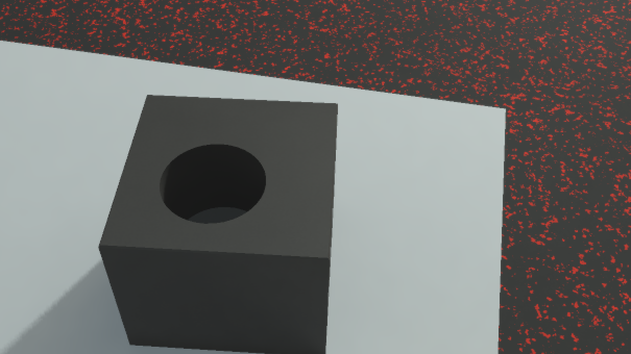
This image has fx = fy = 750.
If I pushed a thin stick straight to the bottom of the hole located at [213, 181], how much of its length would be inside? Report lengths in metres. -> 0.032
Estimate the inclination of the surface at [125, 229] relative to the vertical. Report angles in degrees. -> 90
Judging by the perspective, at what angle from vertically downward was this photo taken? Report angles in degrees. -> 42
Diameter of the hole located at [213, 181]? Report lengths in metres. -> 0.033
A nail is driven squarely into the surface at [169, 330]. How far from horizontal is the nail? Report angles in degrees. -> 0
